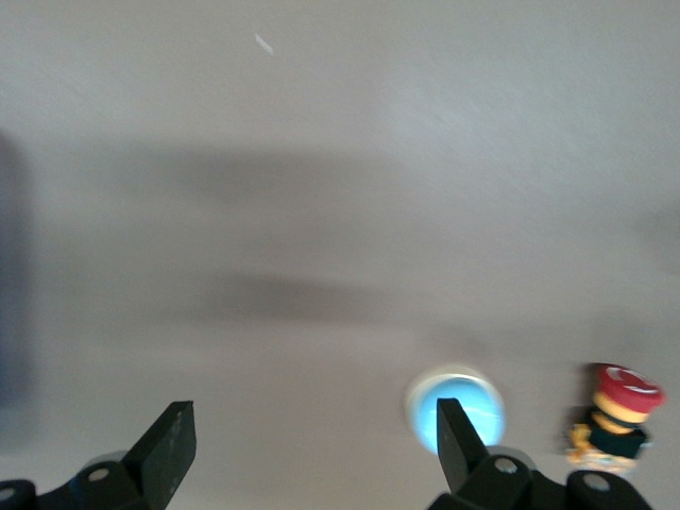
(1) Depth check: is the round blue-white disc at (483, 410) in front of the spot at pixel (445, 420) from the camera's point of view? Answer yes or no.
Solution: No.
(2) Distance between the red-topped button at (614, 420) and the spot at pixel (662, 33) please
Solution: Approx. 0.241m.
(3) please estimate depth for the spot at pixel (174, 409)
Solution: Approx. 0.139m.
